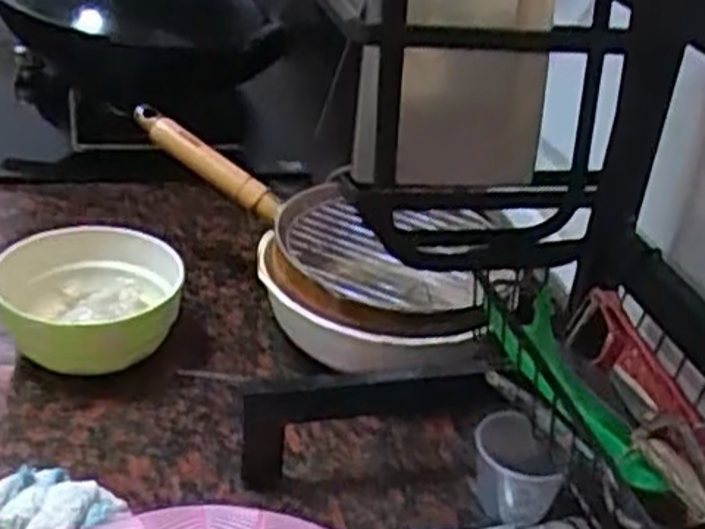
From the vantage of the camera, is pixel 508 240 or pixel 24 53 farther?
pixel 24 53

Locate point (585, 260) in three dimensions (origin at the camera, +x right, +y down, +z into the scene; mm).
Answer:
(163, -3, 666)

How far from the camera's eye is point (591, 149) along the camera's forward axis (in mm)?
660

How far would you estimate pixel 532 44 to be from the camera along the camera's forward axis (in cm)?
60.6

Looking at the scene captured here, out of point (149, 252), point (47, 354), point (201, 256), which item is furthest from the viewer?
point (201, 256)

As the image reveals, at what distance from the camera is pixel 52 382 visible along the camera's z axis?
2.568 ft

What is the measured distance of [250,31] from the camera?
134.1 cm

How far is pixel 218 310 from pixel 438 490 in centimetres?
32.9

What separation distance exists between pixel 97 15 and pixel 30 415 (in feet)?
1.798

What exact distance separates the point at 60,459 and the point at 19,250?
0.221 meters

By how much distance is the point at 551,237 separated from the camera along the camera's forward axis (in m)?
0.655

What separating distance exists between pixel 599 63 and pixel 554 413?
0.238 meters

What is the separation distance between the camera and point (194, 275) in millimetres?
951

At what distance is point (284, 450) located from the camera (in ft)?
2.376

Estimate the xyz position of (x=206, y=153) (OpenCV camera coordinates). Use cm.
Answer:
(-13.7, -10.4, 88.7)

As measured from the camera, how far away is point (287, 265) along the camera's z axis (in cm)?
80.7

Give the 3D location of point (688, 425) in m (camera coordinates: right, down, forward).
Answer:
(0.188, 0.090, 0.530)

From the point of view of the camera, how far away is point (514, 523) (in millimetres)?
692

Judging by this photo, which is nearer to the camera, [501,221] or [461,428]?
[501,221]

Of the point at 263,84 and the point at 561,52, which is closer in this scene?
the point at 561,52

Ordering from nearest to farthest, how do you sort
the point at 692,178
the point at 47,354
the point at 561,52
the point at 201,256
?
the point at 561,52 < the point at 692,178 < the point at 47,354 < the point at 201,256

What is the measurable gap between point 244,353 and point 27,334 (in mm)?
210

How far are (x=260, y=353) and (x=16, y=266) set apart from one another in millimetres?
231
